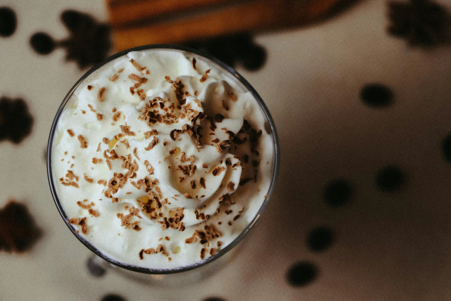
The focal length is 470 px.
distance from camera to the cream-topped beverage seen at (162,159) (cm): 14
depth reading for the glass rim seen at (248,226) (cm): 15
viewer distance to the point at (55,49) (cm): 19
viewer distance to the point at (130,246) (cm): 15
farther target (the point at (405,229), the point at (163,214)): point at (405,229)
